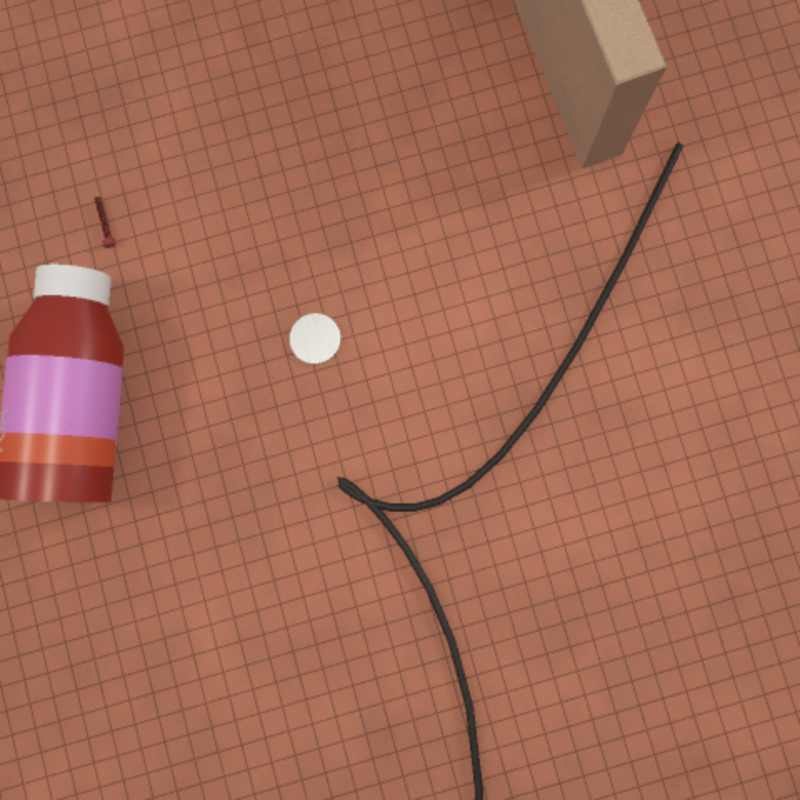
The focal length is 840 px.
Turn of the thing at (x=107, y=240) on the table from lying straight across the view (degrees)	73
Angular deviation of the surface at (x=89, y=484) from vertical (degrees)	30
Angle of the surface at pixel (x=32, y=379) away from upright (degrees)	83
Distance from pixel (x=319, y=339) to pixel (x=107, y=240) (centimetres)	10.7
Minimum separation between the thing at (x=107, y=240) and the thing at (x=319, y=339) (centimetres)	9.1
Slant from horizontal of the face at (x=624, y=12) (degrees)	0
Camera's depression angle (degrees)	83
